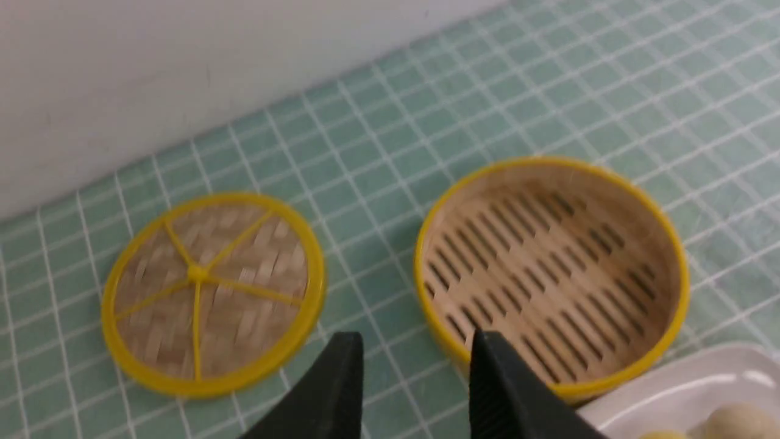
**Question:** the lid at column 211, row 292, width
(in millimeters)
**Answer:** approximately 222mm

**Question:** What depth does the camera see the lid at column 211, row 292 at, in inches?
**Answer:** approximately 20.7in

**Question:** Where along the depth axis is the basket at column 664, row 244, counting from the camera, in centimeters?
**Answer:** approximately 46.5cm

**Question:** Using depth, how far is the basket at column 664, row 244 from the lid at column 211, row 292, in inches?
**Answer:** approximately 16.1in

